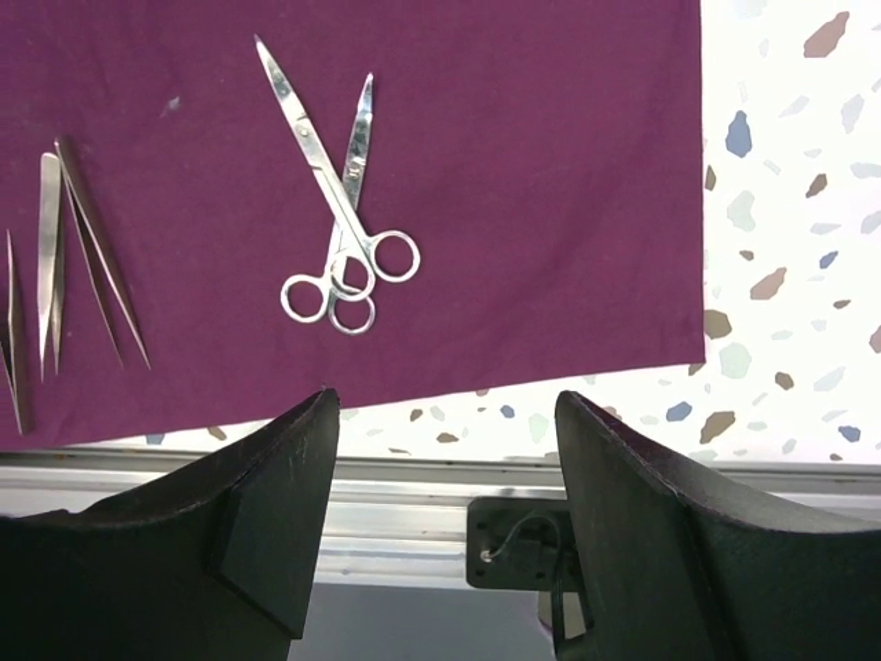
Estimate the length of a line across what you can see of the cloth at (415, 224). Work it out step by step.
Physical size: about 37.8 cm
Edge pixels: (8, 224), (701, 224)
Size in pixels = 701 - 8 = 693 px
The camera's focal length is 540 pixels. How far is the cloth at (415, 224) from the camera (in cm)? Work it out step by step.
Depth = focal length * physical size / size in pixels = 540 * 37.8 / 693 = 29.5 cm
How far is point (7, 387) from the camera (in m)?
0.339
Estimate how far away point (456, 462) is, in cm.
34.5
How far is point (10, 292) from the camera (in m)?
0.310
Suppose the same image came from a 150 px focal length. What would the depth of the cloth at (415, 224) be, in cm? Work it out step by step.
Depth = focal length * physical size / size in pixels = 150 * 37.8 / 693 = 8.2 cm
